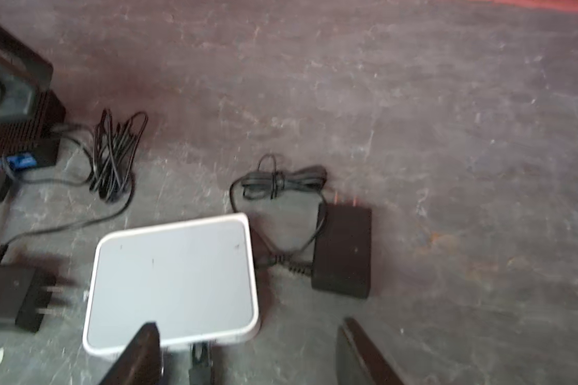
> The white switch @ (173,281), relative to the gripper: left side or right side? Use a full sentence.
Relative to my fingers, the white switch @ (173,281) is on my left.
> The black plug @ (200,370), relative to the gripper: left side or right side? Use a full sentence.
Relative to my fingers, the black plug @ (200,370) is on my left.
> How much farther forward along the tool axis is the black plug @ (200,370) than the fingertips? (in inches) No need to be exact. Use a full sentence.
In the pointing direction, the distance still to close between the jaws and the black plug @ (200,370) is 2 inches.
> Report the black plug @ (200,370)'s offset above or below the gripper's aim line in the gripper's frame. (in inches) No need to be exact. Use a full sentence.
The TCP, moving up or down in the gripper's own frame to center on the black plug @ (200,370), needs to go 4 inches down.
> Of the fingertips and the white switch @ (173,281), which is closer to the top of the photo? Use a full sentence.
The white switch @ (173,281) is nearer the top of the photo than the fingertips.
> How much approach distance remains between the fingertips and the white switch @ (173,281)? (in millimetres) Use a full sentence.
In the gripper's forward direction, the gap from the tips to the white switch @ (173,281) measures 96 millimetres.
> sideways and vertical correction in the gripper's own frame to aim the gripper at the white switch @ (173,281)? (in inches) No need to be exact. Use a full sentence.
The sideways and vertical offset from the gripper's axis to the white switch @ (173,281) is 2 inches to the left and 3 inches down.
